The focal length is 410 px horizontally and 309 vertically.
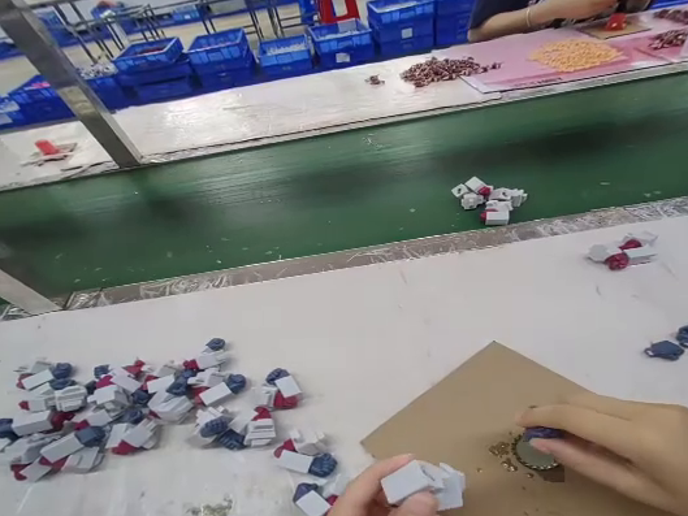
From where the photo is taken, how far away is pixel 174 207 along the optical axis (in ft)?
2.504

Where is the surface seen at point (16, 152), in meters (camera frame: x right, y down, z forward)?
(-0.747, -0.309, 1.012)

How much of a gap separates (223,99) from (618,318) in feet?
3.392

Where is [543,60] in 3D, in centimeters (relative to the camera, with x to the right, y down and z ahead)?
(39.0, -50.3, 88.4)

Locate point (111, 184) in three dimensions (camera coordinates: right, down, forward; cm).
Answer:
(-43.2, -17.4, 81.0)

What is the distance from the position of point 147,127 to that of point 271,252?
647 mm

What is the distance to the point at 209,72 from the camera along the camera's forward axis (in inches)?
136.16

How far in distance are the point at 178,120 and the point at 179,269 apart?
61.3 cm

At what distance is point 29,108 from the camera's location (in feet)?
12.727

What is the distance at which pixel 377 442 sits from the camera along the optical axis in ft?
0.915

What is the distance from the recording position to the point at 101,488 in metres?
0.284

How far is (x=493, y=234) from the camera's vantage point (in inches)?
17.98

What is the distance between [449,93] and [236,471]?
86.4 cm

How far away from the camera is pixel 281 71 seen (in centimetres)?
346.4

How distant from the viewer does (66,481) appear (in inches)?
11.46

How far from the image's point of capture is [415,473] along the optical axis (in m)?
0.169
